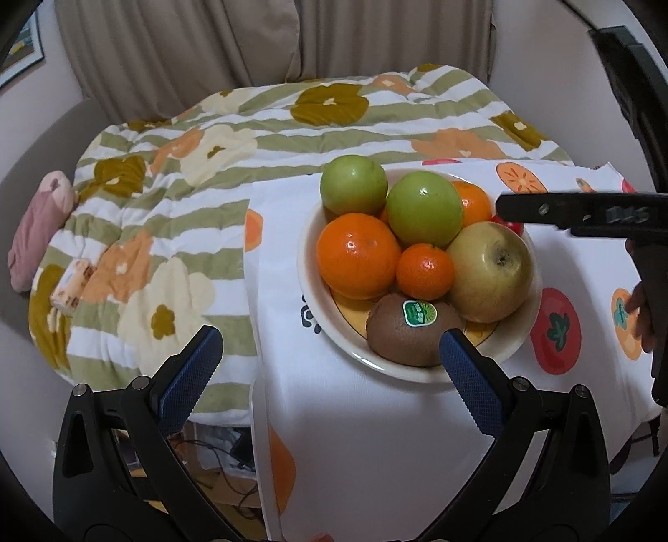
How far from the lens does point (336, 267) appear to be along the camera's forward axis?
16.1 cm

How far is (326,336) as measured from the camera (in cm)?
18.1

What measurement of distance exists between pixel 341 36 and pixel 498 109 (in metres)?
0.745

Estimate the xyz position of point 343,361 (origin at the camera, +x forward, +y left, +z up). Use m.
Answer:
(0.170, -0.008, -0.074)

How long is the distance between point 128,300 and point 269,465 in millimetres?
492

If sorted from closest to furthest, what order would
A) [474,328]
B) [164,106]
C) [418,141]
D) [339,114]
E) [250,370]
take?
[474,328] → [250,370] → [418,141] → [339,114] → [164,106]

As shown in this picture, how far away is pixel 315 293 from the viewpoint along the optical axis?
0.169 m

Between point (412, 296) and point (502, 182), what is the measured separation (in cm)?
23.7

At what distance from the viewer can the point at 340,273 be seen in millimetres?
161

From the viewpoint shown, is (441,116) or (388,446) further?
(441,116)

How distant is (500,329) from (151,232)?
70.3 cm

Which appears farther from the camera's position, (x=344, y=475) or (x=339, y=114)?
(x=339, y=114)

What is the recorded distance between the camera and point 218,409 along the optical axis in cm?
41.0

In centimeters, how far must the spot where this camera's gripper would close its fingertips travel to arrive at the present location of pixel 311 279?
5.0

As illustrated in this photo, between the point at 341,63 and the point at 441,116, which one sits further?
the point at 341,63

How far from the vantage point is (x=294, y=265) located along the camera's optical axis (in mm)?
219

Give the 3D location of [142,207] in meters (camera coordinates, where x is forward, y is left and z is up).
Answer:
(0.578, 0.537, 0.135)

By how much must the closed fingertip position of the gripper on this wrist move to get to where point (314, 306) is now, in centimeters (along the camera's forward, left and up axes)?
(3.0, 1.1, 0.3)

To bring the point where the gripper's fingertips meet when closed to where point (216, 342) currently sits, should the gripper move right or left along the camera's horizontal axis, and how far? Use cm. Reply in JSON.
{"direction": "left", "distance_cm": 5.2}

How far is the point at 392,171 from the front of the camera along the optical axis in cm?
23.6

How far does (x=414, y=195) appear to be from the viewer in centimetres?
15.0

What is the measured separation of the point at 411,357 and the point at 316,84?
97.0 cm

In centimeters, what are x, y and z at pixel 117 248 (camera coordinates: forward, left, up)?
(51.1, 57.3, 1.9)

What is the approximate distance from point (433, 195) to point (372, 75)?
1.241 m

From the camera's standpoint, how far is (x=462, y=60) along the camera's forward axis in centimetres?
95.3

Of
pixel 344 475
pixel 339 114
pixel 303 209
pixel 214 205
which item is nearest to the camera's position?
pixel 344 475

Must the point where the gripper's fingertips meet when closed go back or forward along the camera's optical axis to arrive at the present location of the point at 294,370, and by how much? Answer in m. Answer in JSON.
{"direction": "forward", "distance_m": 0.035}
